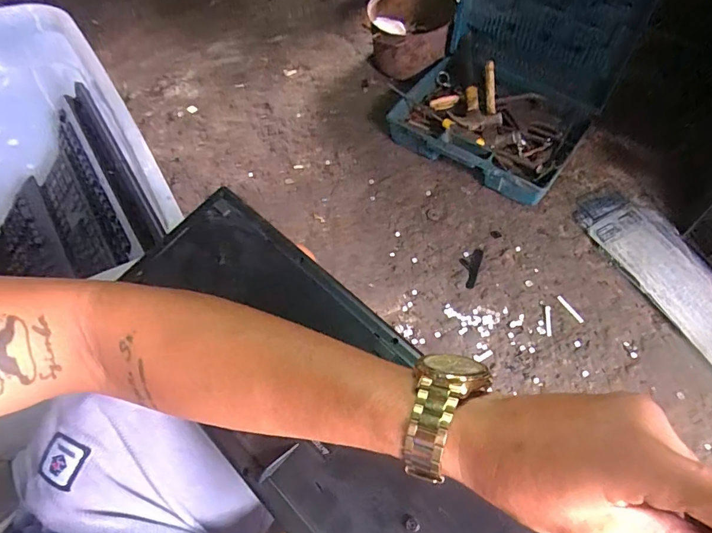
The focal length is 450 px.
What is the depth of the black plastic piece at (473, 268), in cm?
97.3
